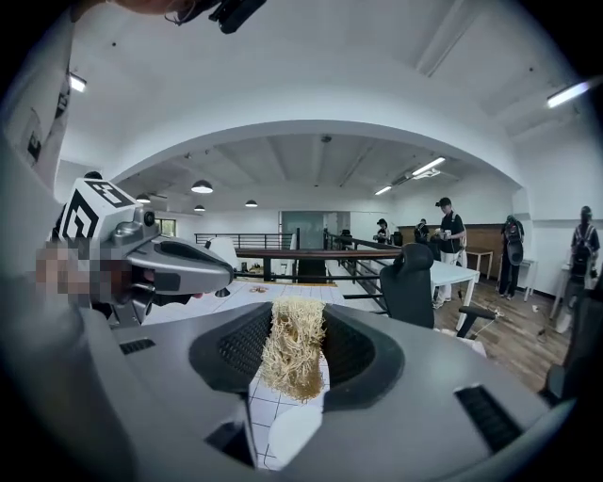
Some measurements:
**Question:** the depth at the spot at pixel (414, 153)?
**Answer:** approx. 2.97 m

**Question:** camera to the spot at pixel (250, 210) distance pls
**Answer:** approx. 5.52 m

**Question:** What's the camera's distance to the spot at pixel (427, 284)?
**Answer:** approx. 0.72 m

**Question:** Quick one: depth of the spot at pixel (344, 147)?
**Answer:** approx. 3.37 m

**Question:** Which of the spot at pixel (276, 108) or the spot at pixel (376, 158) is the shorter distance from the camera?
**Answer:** the spot at pixel (276, 108)

